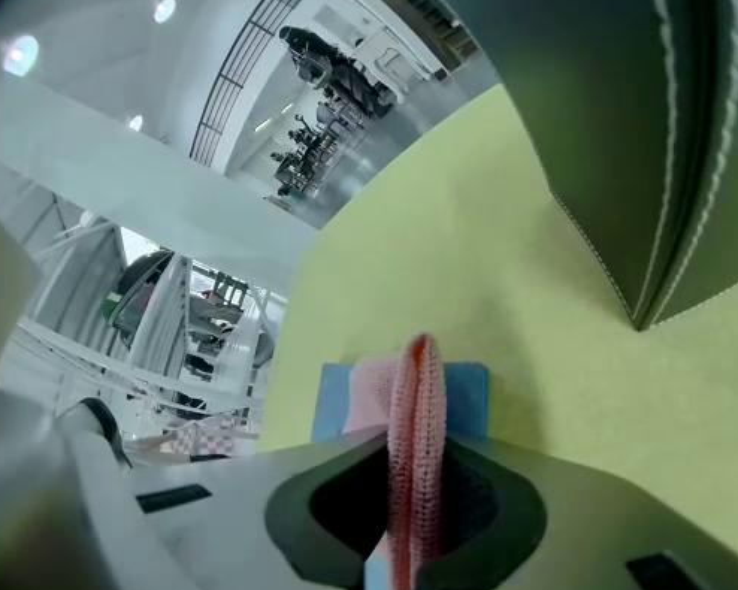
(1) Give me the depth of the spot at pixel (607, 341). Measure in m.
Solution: 0.055 meters
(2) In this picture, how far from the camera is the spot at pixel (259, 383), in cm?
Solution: 234.9 centimeters
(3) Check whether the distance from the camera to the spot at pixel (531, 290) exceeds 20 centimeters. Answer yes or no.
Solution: no
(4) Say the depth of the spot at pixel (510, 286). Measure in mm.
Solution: 98 millimeters
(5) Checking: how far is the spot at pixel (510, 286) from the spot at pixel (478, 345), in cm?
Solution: 3.4 centimeters
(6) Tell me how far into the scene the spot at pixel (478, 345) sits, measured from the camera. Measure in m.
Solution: 0.100 meters
